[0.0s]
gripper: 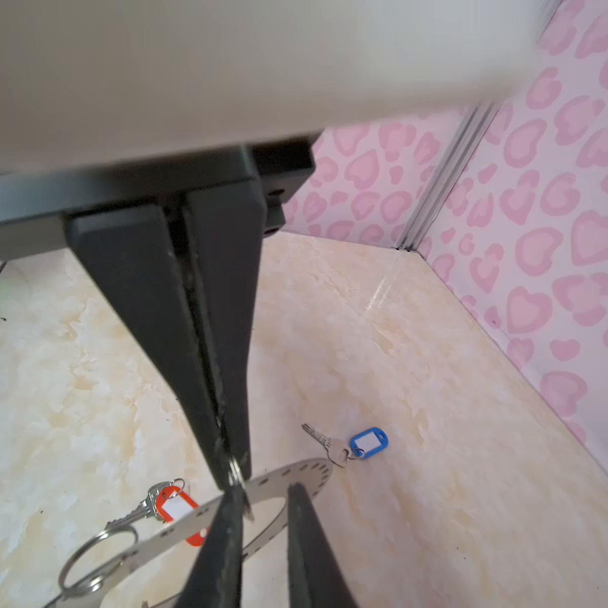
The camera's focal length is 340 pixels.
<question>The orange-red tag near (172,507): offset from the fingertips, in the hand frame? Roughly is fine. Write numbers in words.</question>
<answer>Seven centimetres to the left; sixteen centimetres down; eleven centimetres forward</answer>
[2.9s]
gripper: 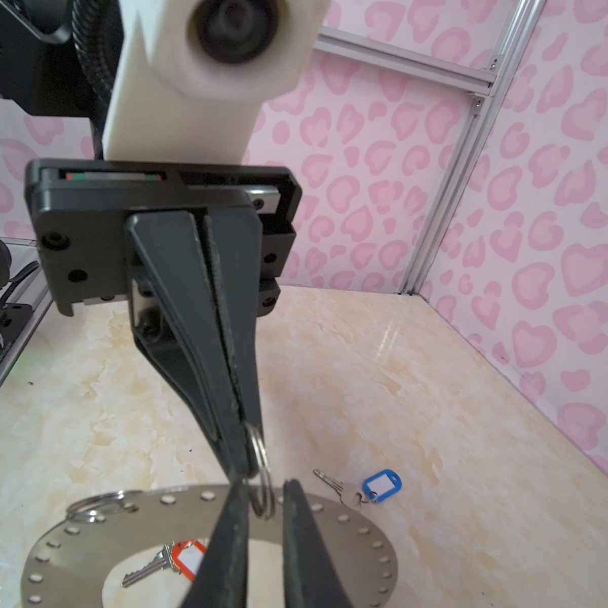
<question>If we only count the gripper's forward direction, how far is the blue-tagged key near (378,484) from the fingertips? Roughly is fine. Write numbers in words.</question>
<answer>Seventeen centimetres</answer>
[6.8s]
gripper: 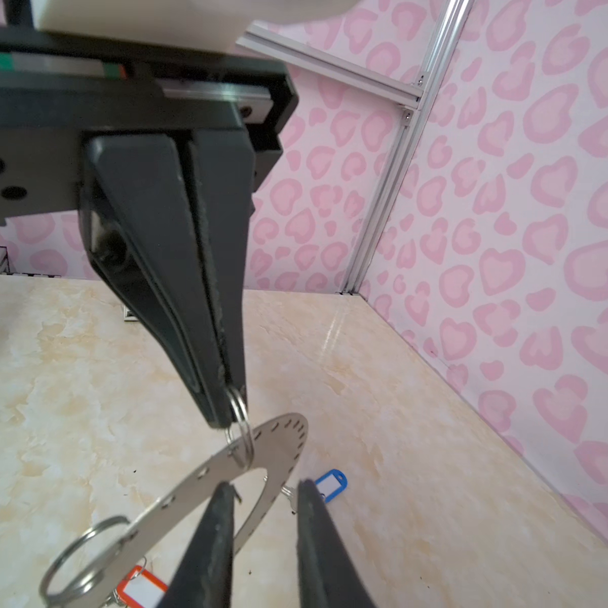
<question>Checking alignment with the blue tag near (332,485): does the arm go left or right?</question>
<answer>Right</answer>
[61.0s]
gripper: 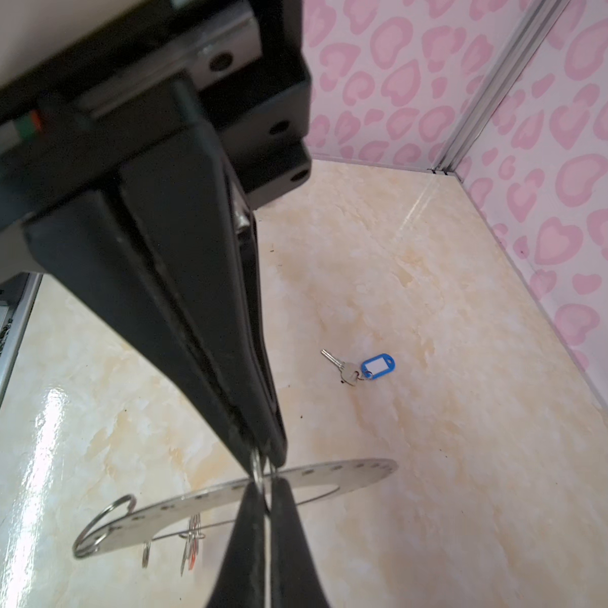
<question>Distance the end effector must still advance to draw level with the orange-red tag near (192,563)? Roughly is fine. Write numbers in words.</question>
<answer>Ten centimetres</answer>
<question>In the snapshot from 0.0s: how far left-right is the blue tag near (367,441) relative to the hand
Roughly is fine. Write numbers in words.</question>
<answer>Eleven centimetres to the right</answer>
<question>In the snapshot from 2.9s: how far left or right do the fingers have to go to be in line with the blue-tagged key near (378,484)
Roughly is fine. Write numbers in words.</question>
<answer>Twelve centimetres to the right</answer>
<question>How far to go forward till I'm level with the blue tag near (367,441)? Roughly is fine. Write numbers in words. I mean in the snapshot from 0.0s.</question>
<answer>Nineteen centimetres</answer>
